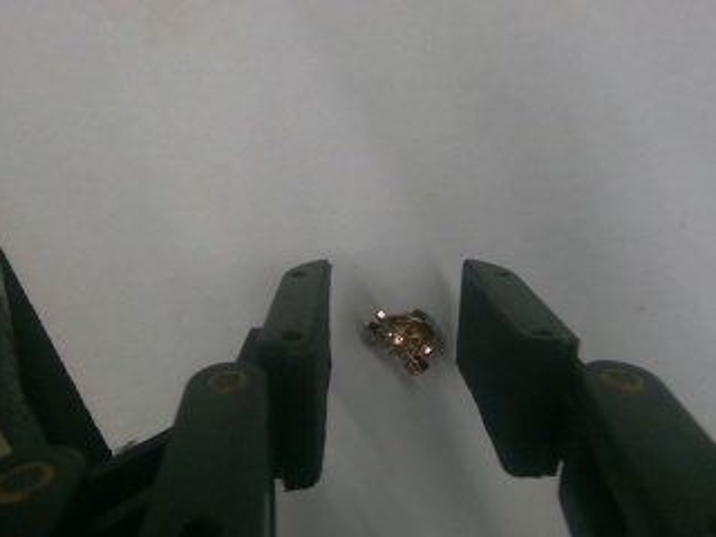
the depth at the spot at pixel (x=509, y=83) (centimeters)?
11.6
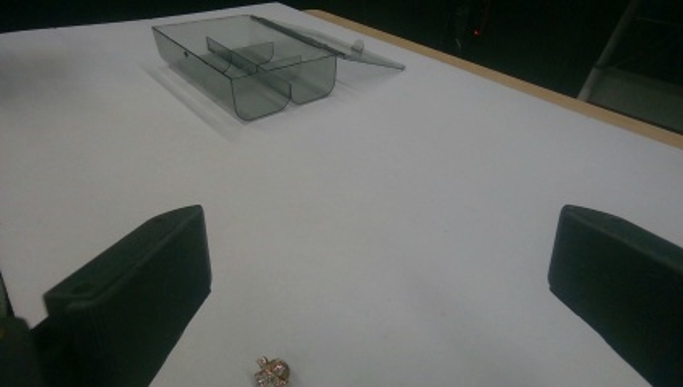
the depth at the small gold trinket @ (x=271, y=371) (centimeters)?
15.6
